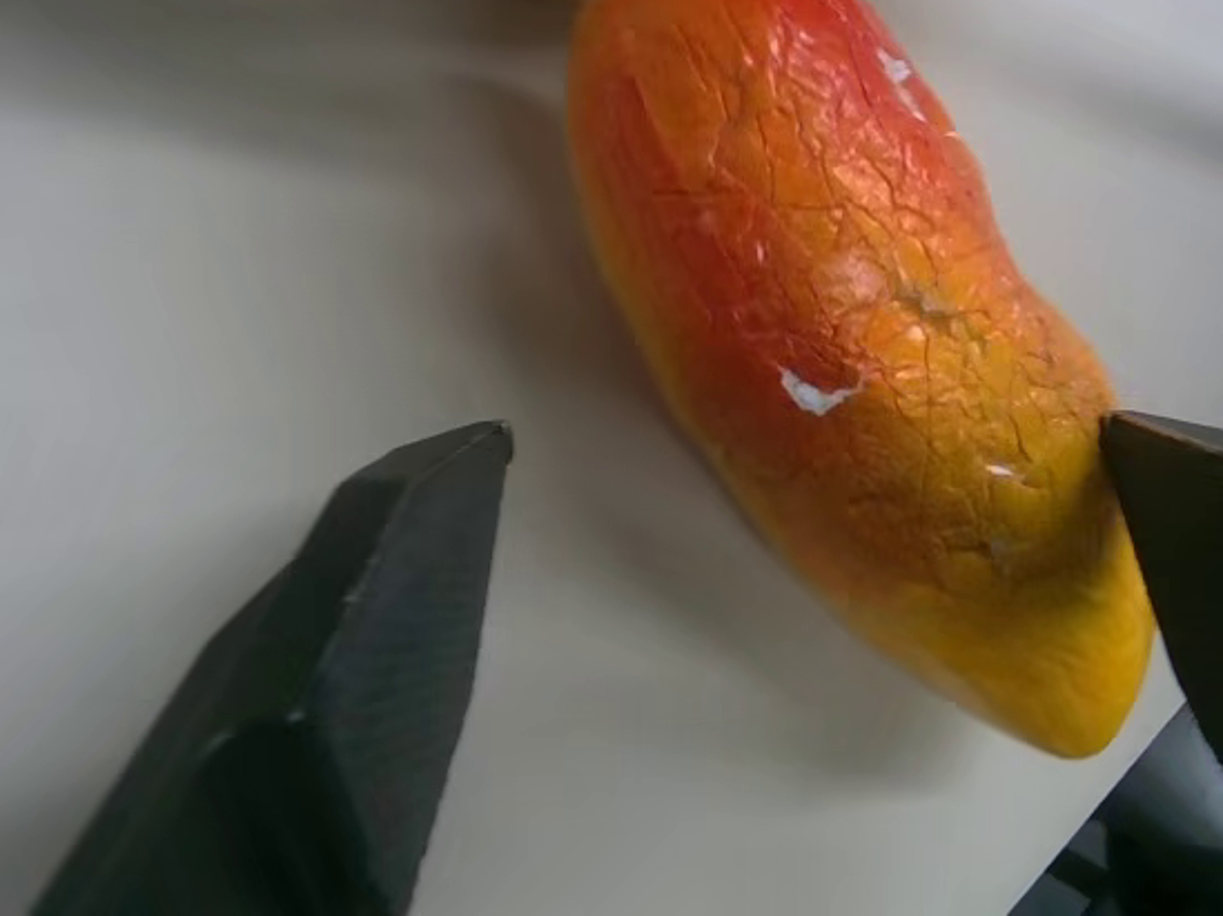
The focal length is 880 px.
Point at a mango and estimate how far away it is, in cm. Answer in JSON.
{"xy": [852, 317], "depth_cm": 8.9}
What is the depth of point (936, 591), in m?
0.09
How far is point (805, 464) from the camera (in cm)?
9.1
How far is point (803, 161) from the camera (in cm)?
9.0
